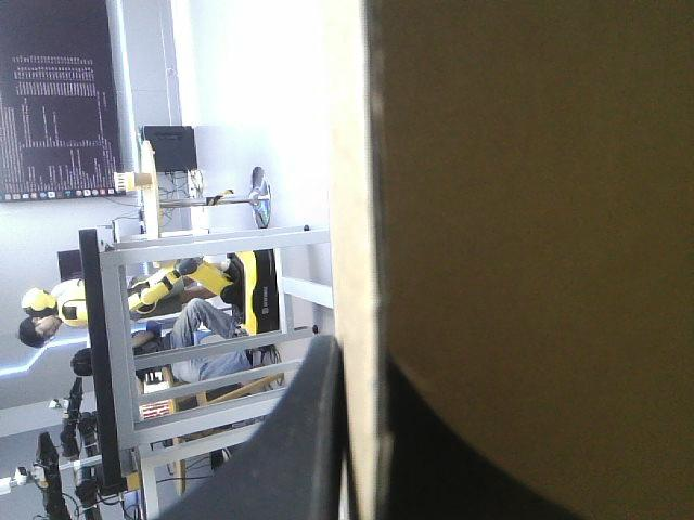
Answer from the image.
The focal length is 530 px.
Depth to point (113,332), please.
168.6 cm
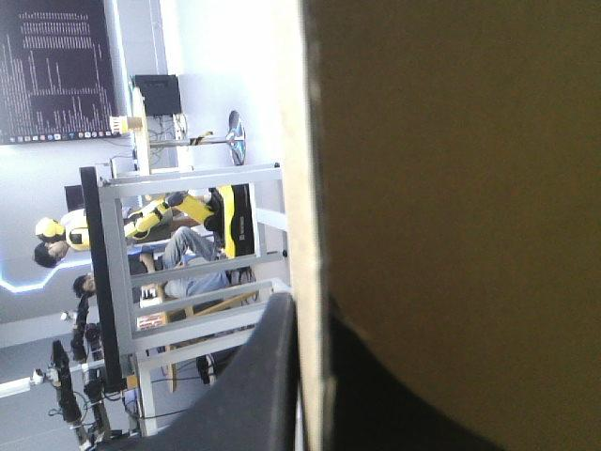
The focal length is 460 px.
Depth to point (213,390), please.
7.5 cm
